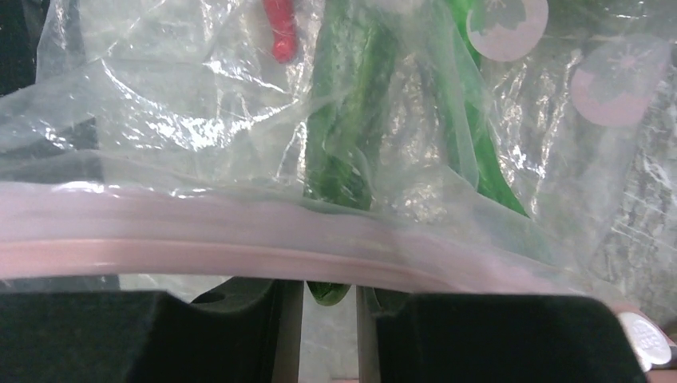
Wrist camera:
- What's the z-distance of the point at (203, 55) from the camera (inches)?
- 7.1 inches
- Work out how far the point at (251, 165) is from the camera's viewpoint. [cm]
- 19.3 centimeters
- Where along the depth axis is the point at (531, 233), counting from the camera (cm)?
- 19.3 centimeters
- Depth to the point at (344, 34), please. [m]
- 0.168 meters
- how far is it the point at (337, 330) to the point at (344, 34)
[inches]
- 6.9 inches
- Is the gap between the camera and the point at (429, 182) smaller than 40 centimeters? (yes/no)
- Yes
